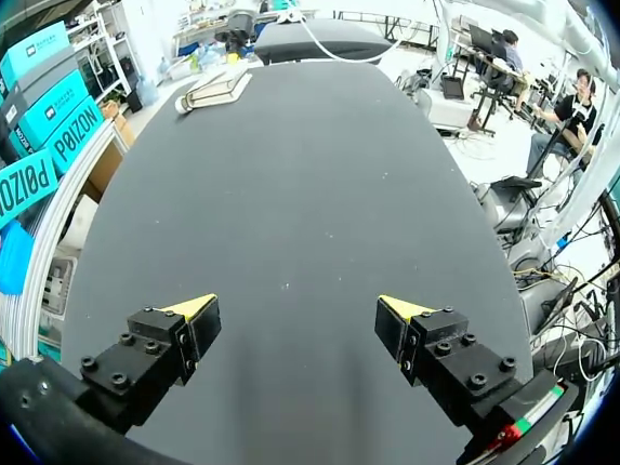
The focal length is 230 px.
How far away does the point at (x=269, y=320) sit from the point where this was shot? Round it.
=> 23 cm
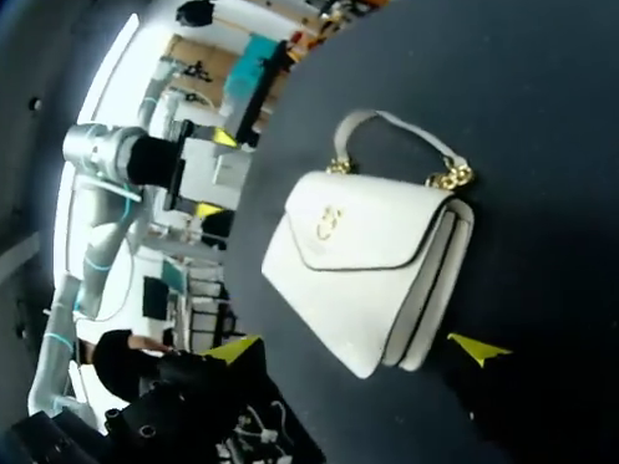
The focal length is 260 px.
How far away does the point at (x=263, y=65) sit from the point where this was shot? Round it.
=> 121 cm
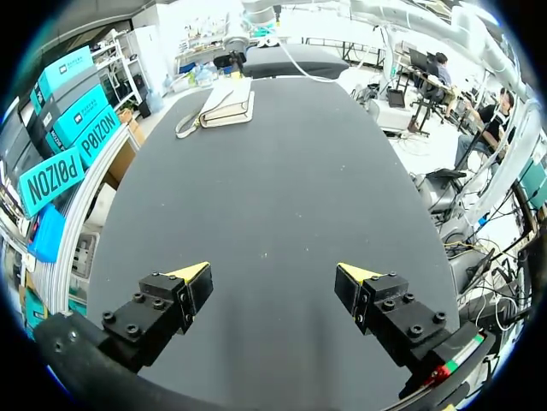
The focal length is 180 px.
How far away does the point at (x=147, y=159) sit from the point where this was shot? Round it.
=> 41 cm
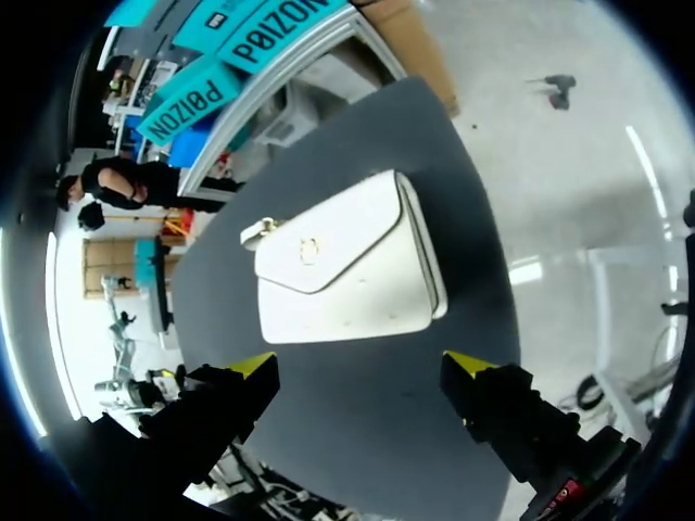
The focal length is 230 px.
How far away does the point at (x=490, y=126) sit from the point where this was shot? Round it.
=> 73 cm
